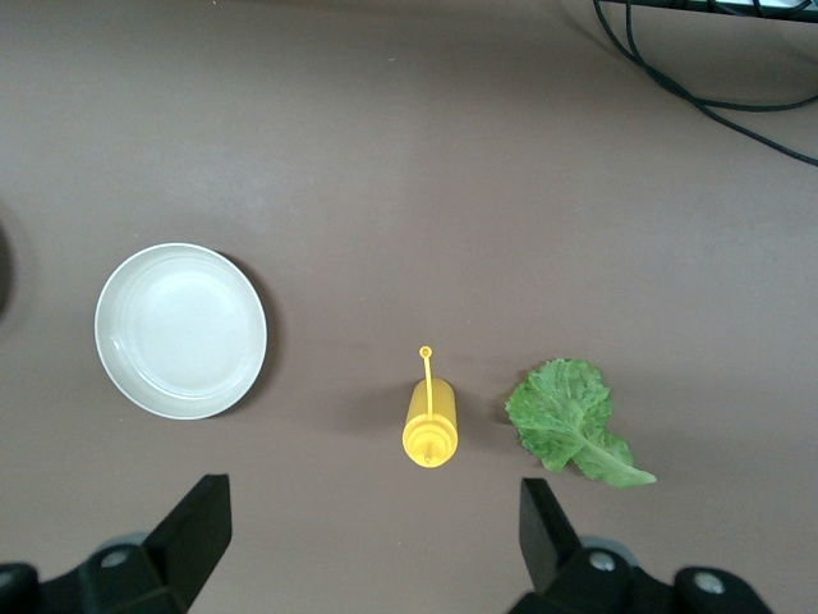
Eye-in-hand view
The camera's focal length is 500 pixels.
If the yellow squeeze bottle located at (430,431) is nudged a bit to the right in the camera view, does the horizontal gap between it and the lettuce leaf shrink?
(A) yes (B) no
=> A
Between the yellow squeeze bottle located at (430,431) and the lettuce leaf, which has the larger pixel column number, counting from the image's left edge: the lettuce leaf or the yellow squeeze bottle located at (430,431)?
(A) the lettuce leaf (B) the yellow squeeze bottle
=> A
